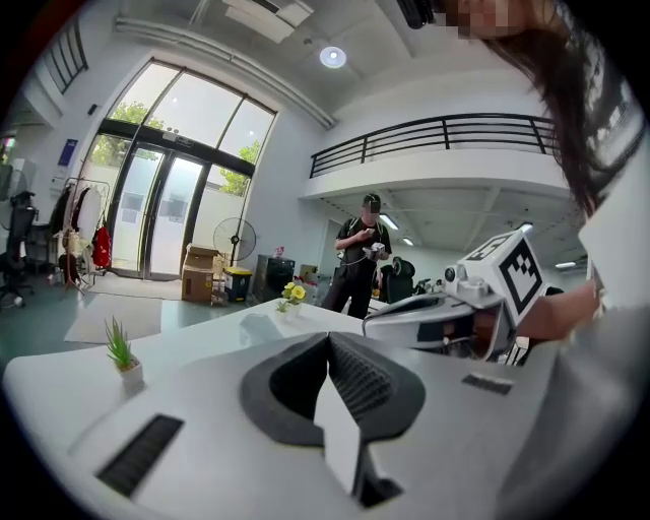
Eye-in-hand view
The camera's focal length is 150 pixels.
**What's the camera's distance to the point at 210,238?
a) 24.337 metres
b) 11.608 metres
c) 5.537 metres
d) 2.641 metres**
d

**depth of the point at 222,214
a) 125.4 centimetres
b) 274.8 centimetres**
b

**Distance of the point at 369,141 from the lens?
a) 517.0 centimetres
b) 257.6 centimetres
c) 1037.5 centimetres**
b

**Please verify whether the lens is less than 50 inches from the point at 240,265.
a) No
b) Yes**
a

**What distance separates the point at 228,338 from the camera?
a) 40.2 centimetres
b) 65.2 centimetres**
a

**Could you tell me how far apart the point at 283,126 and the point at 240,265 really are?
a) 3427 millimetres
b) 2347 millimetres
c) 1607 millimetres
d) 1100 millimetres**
a

